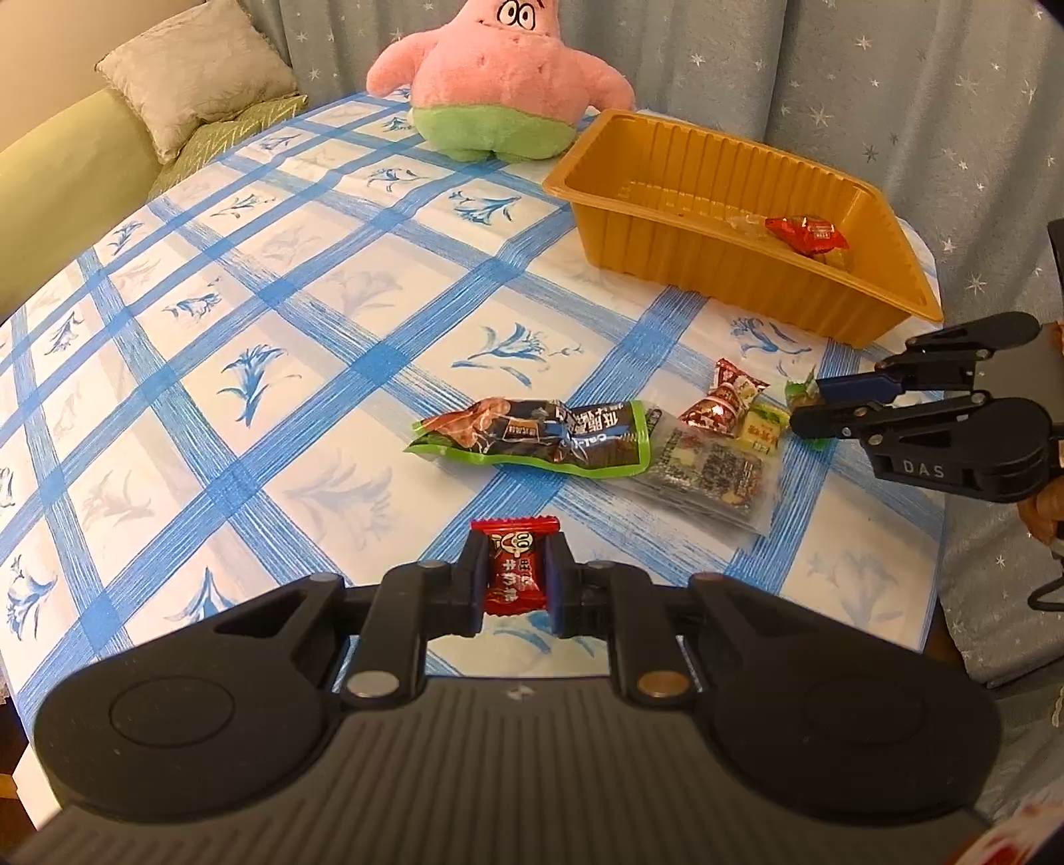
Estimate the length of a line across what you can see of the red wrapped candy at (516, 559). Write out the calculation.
True size ≈ 3.0 cm
Opposite edges: (515, 518), (519, 614)
Size in pixels = √((519 − 515)² + (614 − 518)²) = 96 px
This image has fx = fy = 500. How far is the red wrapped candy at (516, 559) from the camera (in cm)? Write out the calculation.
Distance from the camera = focal length × true size ÷ size in pixels = 500 × 3.0 ÷ 96 = 15.6 cm
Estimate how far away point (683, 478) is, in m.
0.215
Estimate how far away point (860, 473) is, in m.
0.237
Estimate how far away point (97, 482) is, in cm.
22.7
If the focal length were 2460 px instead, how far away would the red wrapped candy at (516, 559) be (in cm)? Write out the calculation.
Distance from the camera = focal length × true size ÷ size in pixels = 2460 × 3.0 ÷ 96 = 76.9 cm
